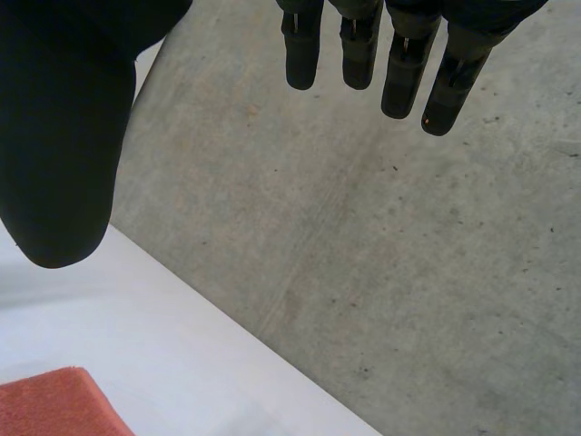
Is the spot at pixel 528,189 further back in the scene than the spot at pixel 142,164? No.
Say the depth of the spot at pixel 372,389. 64.2 cm.
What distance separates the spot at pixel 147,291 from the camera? 67.1 cm.
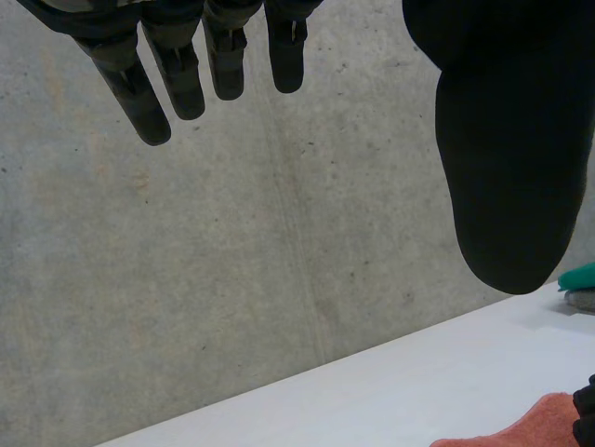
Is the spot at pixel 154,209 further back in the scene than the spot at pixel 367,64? No.
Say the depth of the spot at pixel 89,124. 61.9 cm.
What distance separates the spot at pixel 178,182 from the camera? 65.4 cm.
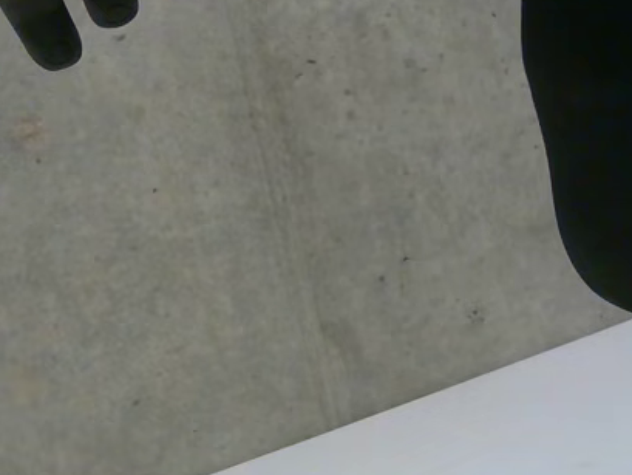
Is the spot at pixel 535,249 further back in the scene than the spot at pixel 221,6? Yes.
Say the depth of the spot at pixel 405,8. 75.3 cm.
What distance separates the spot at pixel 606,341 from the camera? 79.5 cm.
